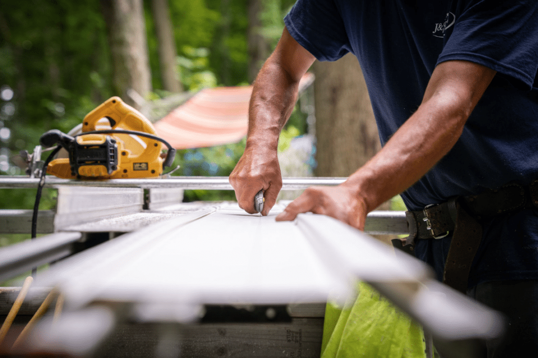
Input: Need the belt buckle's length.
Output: 0.2 feet
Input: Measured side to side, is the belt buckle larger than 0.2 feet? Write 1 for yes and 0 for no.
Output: 0
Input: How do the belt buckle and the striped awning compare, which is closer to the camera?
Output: The belt buckle
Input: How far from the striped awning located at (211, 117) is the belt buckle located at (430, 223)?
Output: 5.3 feet
